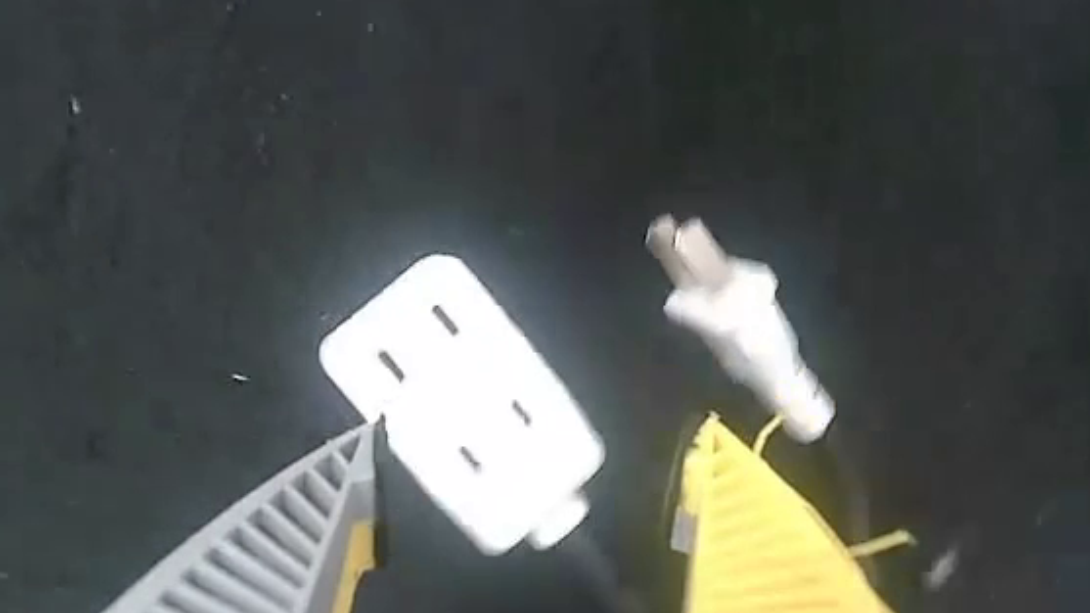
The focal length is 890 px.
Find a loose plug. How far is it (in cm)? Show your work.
Location: (742, 324)
Endpoints: (650, 227), (833, 401)
Apparent size = sqrt((833 - 650)**2 + (401 - 227)**2) = 253 px
Real size ~ 5.6 cm
Depth = focal length * real size / apparent size = 890 * 5.6 / 253 = 19.7 cm
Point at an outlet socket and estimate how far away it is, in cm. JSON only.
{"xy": [458, 402], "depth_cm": 17.9}
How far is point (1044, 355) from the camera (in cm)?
20.3
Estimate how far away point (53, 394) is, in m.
0.166
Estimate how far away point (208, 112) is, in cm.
17.3
